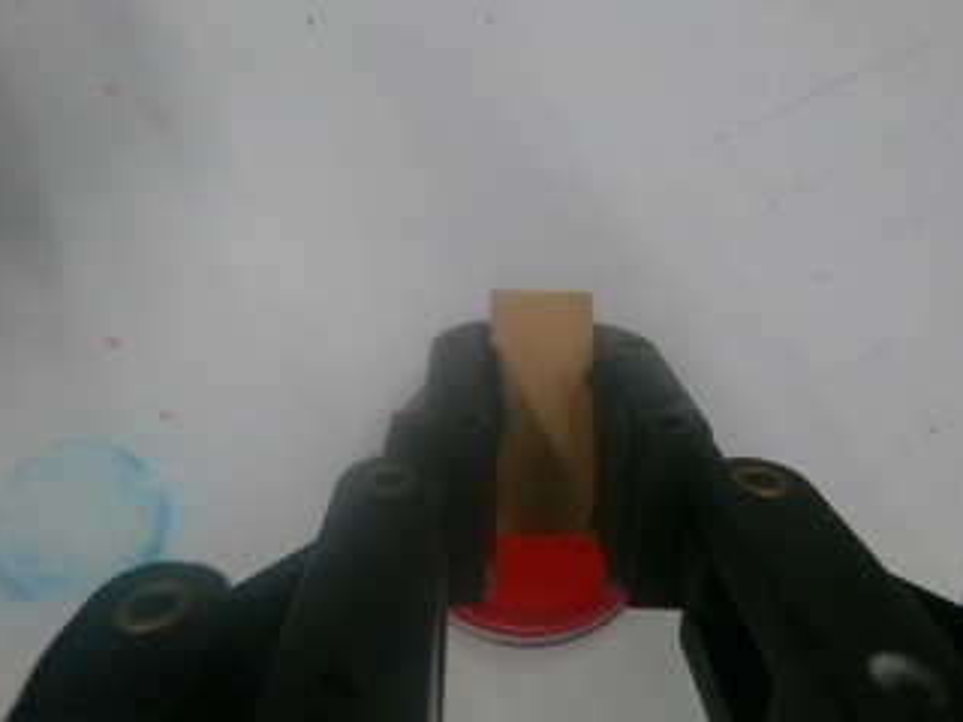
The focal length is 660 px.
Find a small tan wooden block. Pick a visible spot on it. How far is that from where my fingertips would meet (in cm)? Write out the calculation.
Where the fingertips would meet: at (535, 398), depth ≈ 11.2 cm
Small tan wooden block: at (540, 323), depth ≈ 9.7 cm
Ahead = object depth - fingertip depth = 9.7 - 11.2 = -1.5 cm
Right of the fingertips ≈ 0.0 cm
Down from the fingertips ≈ -1.2 cm
Total distance = √(ahead² + right² + down²) = √((-1.5)² + 0.0² + (-1.2)²) = 1.9 cm
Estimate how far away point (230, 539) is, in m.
0.18
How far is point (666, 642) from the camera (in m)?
0.18
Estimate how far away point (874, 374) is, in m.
0.21
